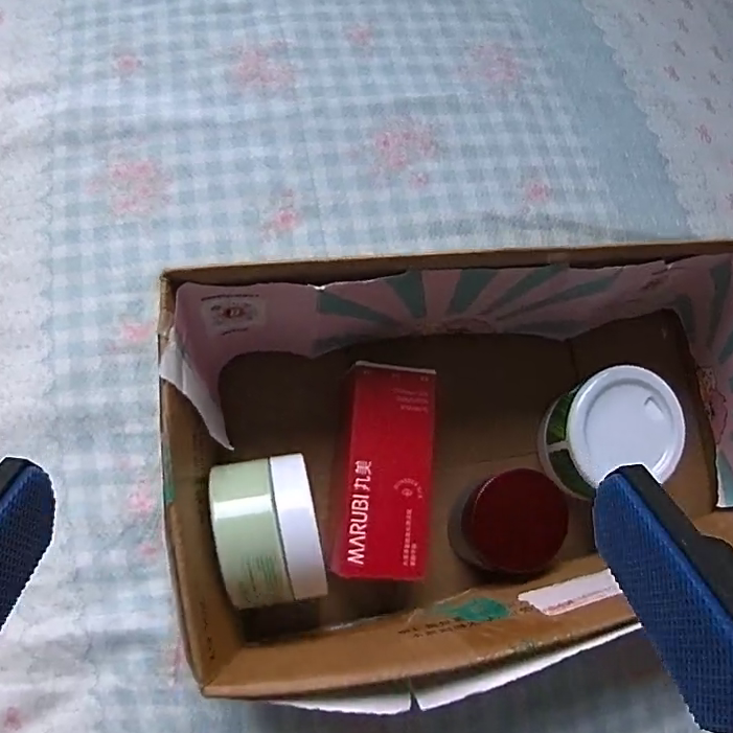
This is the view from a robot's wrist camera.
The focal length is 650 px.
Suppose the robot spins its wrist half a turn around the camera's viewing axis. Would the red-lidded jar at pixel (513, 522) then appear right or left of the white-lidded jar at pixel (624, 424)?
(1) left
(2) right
(2)
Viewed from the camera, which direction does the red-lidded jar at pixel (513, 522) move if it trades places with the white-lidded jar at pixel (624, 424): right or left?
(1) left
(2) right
(2)
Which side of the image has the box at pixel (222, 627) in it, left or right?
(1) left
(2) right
(1)
